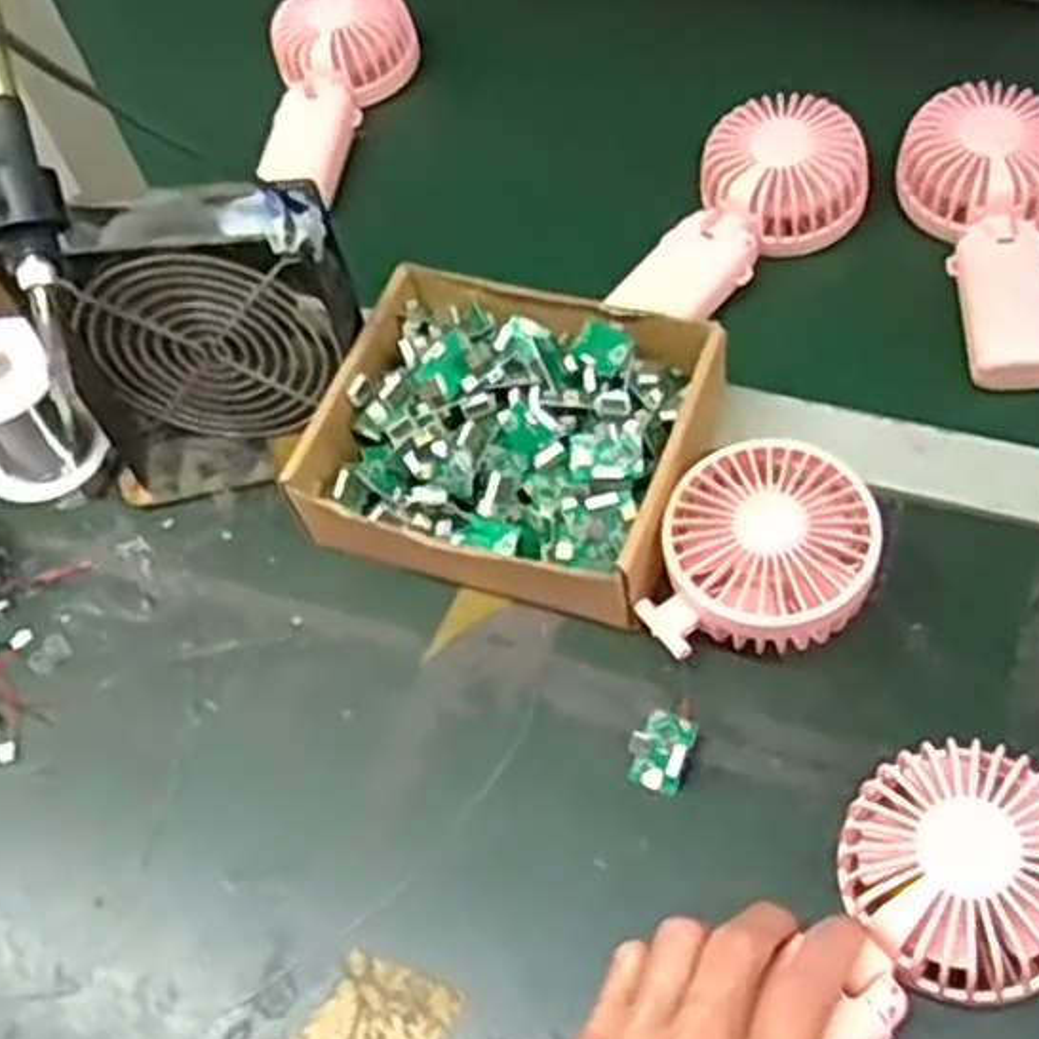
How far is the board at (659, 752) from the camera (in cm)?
47.9
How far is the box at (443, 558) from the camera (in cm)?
54.1
